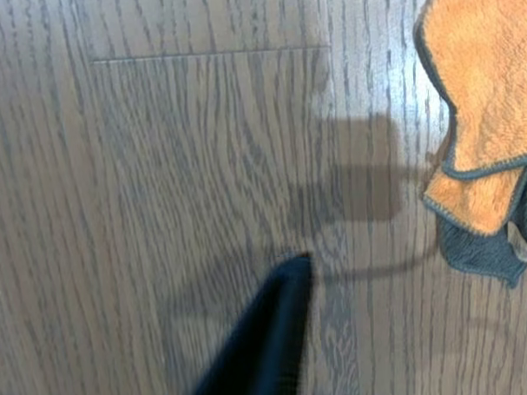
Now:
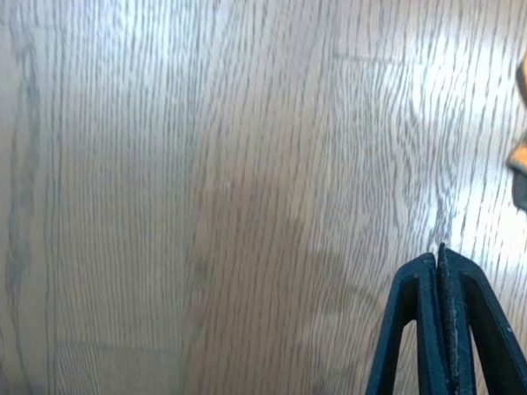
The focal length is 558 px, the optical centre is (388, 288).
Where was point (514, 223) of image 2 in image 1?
[446, 284]
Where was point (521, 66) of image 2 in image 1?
[421, 28]
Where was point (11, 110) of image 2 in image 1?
out of view
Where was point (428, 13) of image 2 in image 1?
out of view
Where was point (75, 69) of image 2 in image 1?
out of view
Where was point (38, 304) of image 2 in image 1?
out of view
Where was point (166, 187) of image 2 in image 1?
out of view
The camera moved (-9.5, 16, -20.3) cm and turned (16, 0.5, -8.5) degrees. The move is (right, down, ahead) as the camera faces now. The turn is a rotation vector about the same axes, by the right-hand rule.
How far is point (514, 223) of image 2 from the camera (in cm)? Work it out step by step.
Same point in image 1: (446, 284)
Lens distortion: small
Corrected for the turn = (446, 284) rotated by (-16, -0.5, 8.5) degrees = (431, 452)
Parallax in y = 452 - 223 = 229 px
Pixels from centre = 452 - 288 = 164 px
Depth = (focal length * move down - pixels from centre * move ahead) / parallax = (558 * 16 - 164 * (-20.3)) / 229 = (8928 - (-3329.2)) / 229 = 12257.2 / 229 = 53.5 cm
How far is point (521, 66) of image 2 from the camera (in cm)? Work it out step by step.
Same point in image 1: (421, 28)
Lens distortion: small
Corrected for the turn = (421, 28) rotated by (-16, -0.5, 8.5) degrees = (438, 206)
Parallax in y = 206 - 66 = 140 px
Pixels from centre = 206 - 288 = -82 px
Depth = (focal length * move down - pixels from centre * move ahead) / parallax = (558 * 16 - (-82) * (-20.3)) / 140 = (8928 - 1664.6) / 140 = 7263.4 / 140 = 51.9 cm
